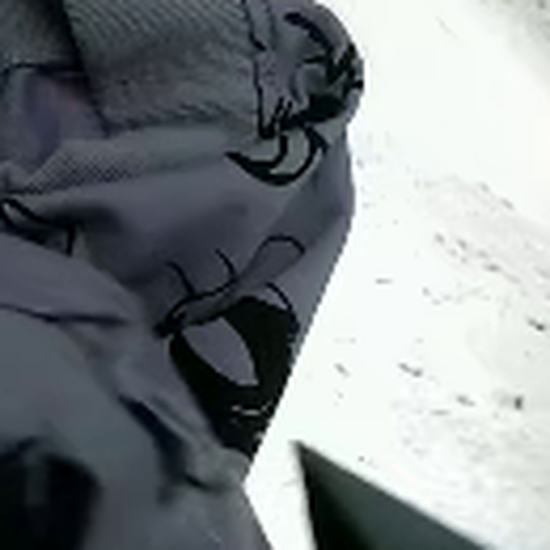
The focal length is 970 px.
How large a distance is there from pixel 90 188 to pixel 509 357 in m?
0.153

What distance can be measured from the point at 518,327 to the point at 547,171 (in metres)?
0.052

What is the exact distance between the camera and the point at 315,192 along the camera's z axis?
30.5cm

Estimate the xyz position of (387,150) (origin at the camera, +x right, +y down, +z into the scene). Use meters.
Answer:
(0.036, -0.040, 0.329)

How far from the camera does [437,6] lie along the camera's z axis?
33.2 centimetres

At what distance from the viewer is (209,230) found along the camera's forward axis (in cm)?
28.3

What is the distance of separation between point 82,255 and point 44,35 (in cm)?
7.7

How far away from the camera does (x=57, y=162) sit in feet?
0.894

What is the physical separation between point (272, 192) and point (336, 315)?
62mm

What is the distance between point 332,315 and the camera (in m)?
0.330

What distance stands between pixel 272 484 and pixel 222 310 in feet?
0.230

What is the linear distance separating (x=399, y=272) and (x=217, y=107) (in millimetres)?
82

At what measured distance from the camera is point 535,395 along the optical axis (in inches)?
13.19

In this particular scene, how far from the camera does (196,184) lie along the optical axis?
27.8 centimetres

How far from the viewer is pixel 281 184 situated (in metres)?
0.285

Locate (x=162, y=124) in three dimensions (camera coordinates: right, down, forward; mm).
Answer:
(-34, -46, 300)

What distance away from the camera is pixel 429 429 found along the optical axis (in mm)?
332

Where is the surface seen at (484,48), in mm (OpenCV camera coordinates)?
(67, -72, 333)
